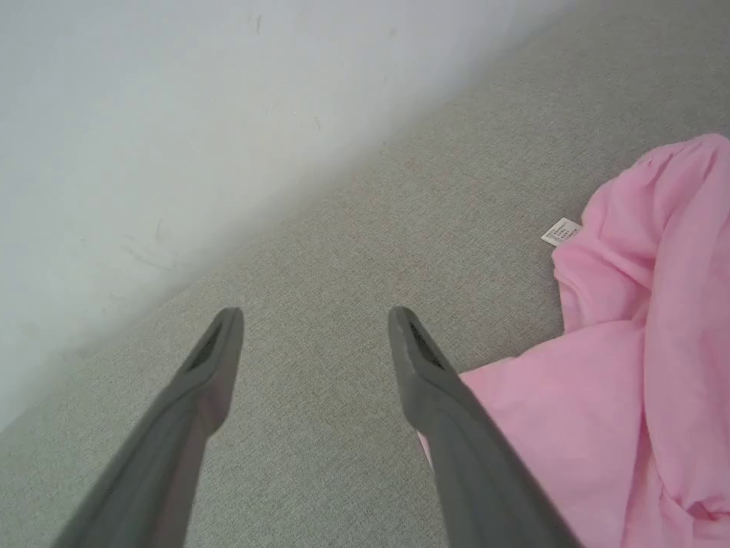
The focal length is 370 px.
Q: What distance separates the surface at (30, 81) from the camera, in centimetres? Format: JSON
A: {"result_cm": 23}
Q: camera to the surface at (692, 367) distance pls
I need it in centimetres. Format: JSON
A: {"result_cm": 20}
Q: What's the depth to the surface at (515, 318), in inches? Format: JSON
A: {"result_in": 11}
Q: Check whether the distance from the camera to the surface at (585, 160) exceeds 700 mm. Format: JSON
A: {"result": false}
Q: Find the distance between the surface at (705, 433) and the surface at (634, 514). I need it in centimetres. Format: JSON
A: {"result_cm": 5}
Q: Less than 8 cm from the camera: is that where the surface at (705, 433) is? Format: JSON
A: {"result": false}
